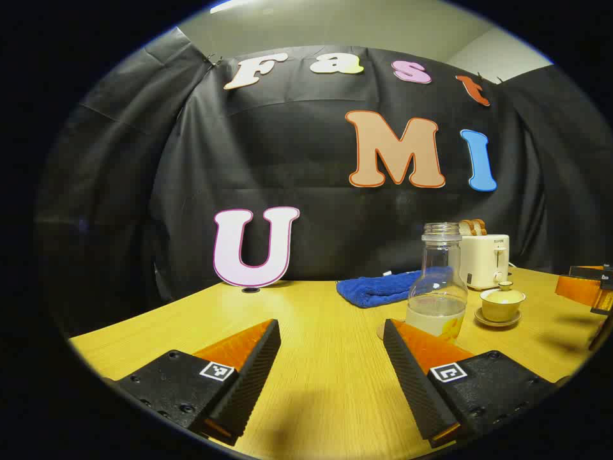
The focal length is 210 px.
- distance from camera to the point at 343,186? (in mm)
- ~632 millimetres
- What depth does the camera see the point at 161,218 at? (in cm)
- ~68.7 centimetres
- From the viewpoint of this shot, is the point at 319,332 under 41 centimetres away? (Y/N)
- Y
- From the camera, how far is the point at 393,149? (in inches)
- ~23.5 inches
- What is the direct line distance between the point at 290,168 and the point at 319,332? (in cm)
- ~55.6 centimetres
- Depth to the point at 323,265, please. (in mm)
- ~663 millimetres
